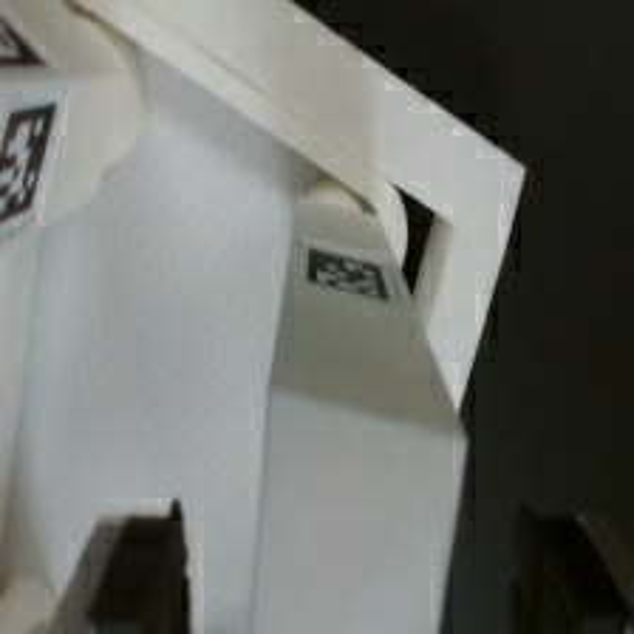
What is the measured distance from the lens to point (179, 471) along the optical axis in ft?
0.725

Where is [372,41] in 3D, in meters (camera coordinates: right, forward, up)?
(0.021, 0.189, 0.065)

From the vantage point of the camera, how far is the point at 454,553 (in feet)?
0.754

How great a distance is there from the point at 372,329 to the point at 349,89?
0.287ft

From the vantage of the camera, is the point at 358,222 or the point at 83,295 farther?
the point at 83,295

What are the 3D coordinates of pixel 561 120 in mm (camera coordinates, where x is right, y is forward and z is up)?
(104, 194, 47)

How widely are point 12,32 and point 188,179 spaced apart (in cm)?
8.2

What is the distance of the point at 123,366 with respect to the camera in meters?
0.212

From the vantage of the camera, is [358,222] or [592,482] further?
[592,482]

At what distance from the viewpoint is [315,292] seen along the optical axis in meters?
0.103

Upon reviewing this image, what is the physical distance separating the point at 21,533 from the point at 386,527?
9.03 inches

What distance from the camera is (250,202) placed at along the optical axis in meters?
0.199

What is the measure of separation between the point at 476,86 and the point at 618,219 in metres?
0.074

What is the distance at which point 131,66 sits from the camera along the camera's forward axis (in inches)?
7.03

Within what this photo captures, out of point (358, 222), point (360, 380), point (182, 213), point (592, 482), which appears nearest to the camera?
point (360, 380)

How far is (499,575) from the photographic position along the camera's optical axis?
0.232 m

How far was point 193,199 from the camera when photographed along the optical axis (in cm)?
20.0

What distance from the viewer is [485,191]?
172mm

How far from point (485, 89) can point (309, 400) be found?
155mm

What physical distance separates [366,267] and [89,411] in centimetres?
15.8

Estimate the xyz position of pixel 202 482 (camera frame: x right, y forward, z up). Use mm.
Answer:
(-59, 222, -48)

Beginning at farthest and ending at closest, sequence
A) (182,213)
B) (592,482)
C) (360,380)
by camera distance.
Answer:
1. (592,482)
2. (182,213)
3. (360,380)

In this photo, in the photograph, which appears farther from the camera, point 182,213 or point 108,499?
point 108,499
